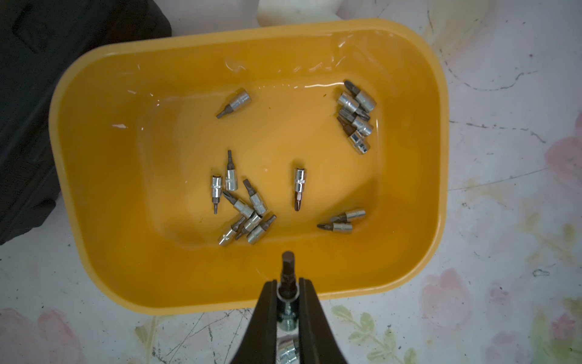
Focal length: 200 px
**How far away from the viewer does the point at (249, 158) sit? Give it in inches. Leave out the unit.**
7.5

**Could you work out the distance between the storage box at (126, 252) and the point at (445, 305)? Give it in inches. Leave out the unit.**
12.2

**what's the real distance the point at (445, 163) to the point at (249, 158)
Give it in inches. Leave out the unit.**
5.8

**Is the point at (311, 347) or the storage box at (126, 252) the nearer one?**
point at (311, 347)

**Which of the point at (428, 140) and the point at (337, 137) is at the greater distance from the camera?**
point at (337, 137)

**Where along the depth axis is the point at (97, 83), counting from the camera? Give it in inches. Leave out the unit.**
5.1

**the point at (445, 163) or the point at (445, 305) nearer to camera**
point at (445, 163)

